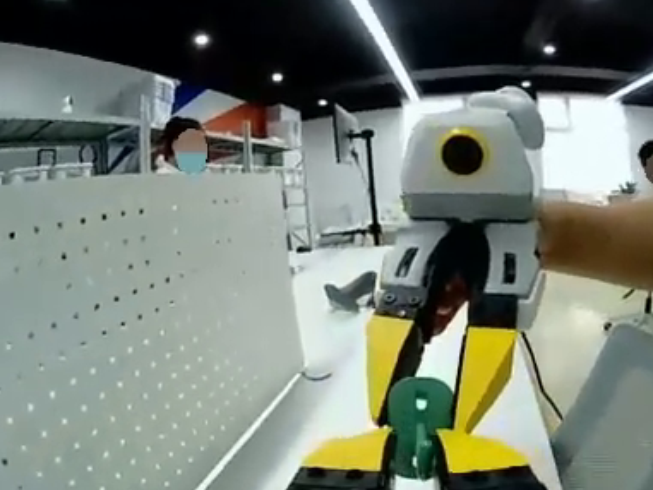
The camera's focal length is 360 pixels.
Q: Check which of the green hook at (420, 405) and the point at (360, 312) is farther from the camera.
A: The point at (360, 312) is deeper.
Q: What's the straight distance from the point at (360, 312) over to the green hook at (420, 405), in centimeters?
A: 87 cm
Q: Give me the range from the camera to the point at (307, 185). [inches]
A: Close to 224 in.
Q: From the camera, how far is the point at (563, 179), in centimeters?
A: The point at (563, 179) sits about 427 cm away.
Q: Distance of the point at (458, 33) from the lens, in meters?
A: Estimated at 3.35 m.
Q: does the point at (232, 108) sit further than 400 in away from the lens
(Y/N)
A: N
